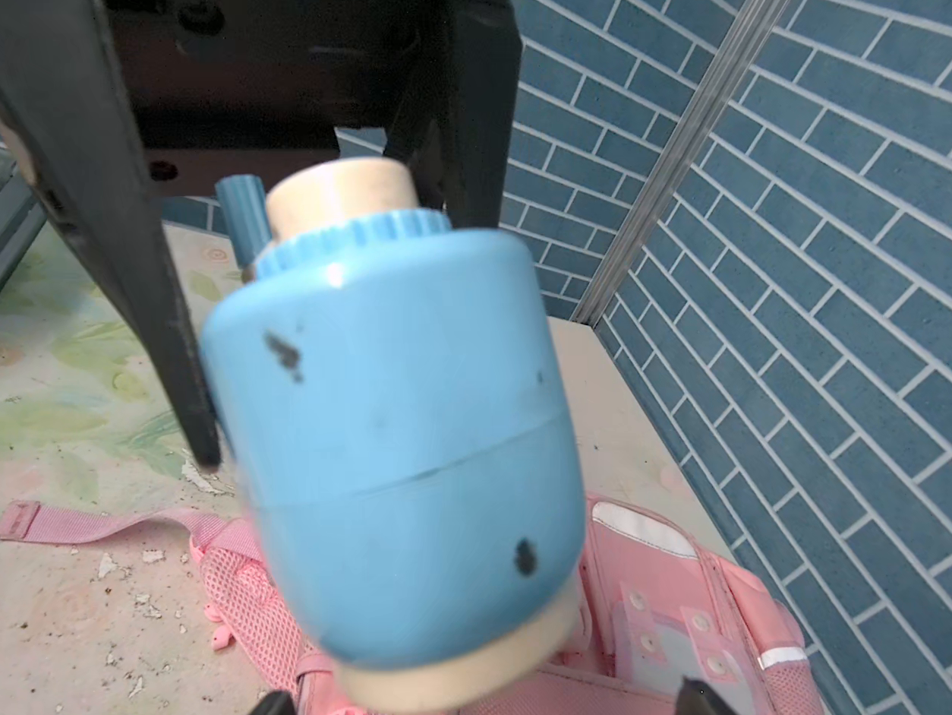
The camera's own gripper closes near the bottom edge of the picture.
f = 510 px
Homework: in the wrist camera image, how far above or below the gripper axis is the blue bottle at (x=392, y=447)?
Up by 2.2 in.
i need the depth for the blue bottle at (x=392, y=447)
Approx. 2.6 in.
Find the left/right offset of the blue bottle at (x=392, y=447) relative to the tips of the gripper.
Left by 0.4 in.
